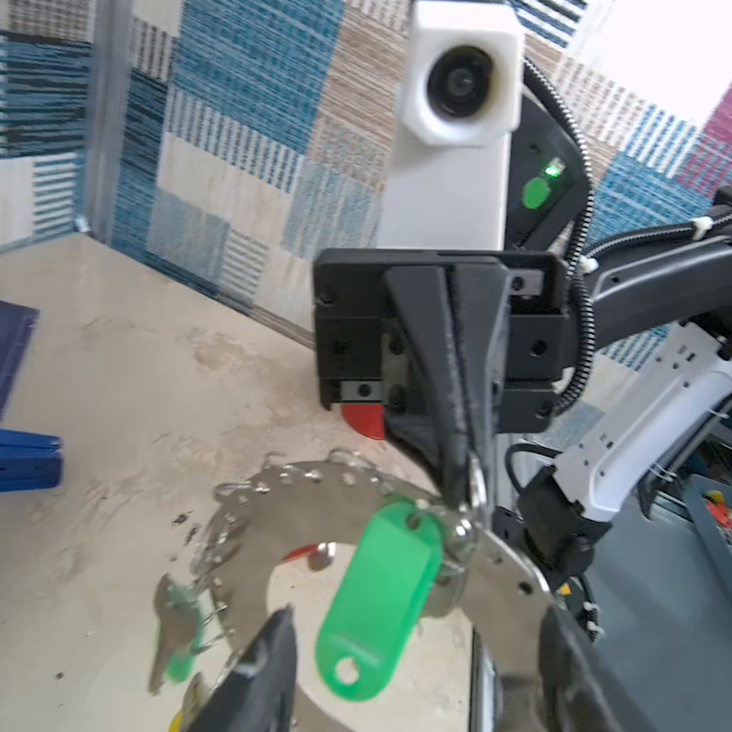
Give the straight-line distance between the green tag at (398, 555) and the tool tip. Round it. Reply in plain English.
Straight-line range from the fingertips to the green tag at (398, 555): 0.03 m.
